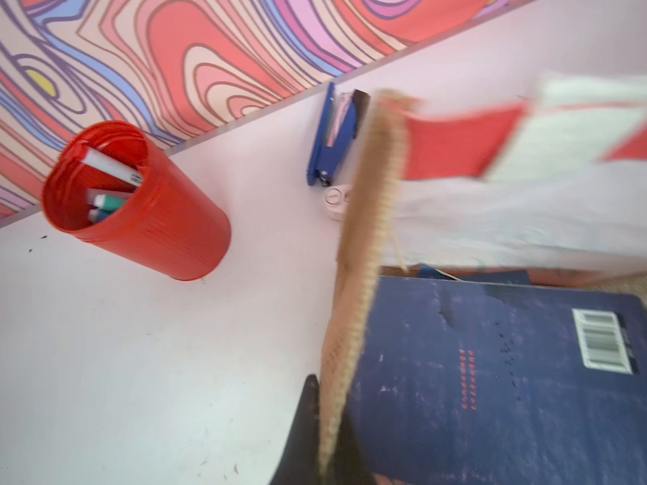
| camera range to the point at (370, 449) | 0.204 meters |
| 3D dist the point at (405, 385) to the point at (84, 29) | 0.481 meters |
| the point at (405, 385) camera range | 0.212 meters |
